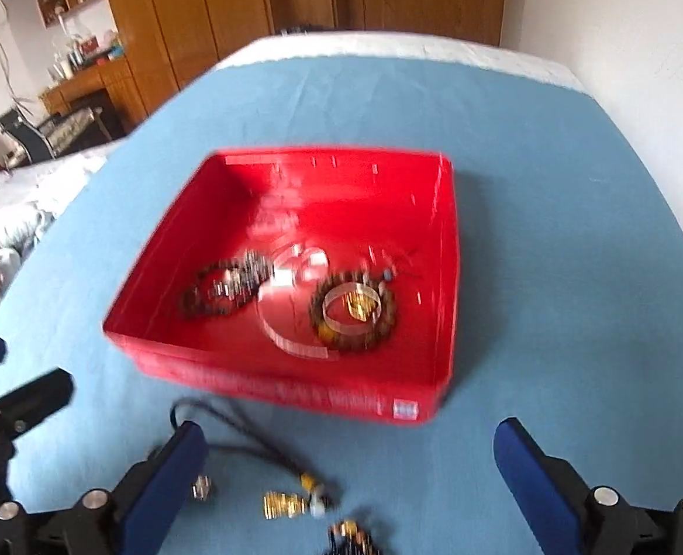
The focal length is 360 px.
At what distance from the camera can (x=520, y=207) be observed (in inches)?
14.32

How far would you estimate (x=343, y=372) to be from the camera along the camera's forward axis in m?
0.259

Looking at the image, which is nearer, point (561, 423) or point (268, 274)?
point (561, 423)

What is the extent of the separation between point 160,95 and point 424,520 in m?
2.712

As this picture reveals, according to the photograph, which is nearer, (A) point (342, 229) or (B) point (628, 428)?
(B) point (628, 428)

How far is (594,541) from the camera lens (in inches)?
1.72

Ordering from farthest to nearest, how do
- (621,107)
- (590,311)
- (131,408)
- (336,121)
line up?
(621,107), (336,121), (590,311), (131,408)

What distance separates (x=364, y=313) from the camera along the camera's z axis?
28.4cm

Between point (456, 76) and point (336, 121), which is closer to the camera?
point (336, 121)

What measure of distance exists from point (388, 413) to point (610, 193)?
43.9cm

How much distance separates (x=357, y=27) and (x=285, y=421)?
2.624 metres

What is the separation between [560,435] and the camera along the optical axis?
20.9 cm

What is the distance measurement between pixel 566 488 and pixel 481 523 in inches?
6.42

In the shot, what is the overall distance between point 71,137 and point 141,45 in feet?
2.456

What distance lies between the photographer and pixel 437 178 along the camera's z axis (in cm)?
32.7

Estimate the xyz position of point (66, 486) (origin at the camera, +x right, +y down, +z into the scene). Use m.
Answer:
(-0.241, 0.169, 0.201)

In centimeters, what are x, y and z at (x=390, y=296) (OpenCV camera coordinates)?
(3.9, 1.5, 28.7)

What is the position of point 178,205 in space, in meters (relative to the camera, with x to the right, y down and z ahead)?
(-0.153, -0.071, 0.310)

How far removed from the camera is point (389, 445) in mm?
222

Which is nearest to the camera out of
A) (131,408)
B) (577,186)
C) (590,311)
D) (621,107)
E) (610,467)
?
(610,467)

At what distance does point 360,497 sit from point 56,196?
149.4cm

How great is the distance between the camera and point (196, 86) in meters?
0.733

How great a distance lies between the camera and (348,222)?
35.8cm
